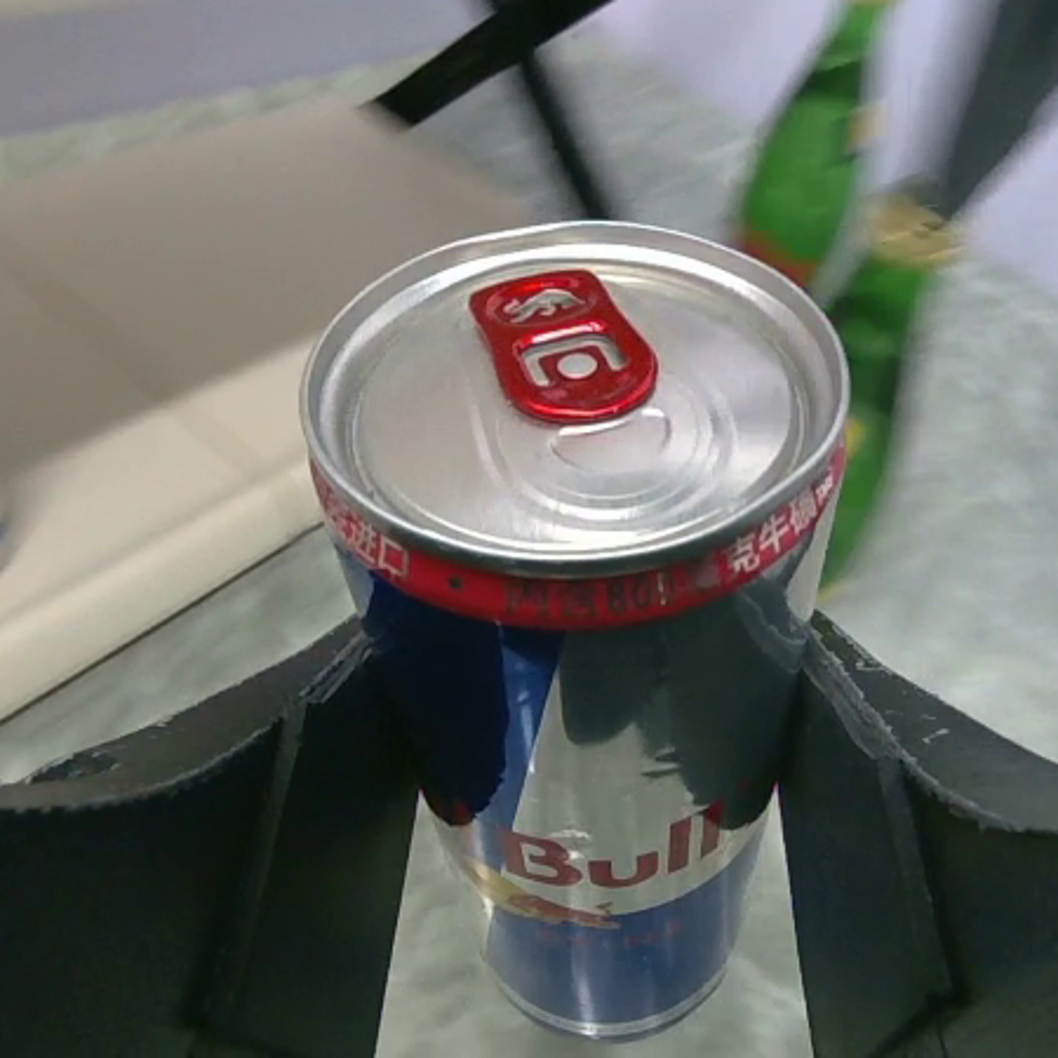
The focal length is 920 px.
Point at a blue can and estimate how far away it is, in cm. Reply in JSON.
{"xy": [577, 483], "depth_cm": 8.0}
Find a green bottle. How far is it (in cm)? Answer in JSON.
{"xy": [873, 316], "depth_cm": 28.6}
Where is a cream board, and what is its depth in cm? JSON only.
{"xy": [125, 306], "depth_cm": 40.0}
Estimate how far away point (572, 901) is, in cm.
11.6
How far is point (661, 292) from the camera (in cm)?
10.0
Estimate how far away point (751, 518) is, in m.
0.079
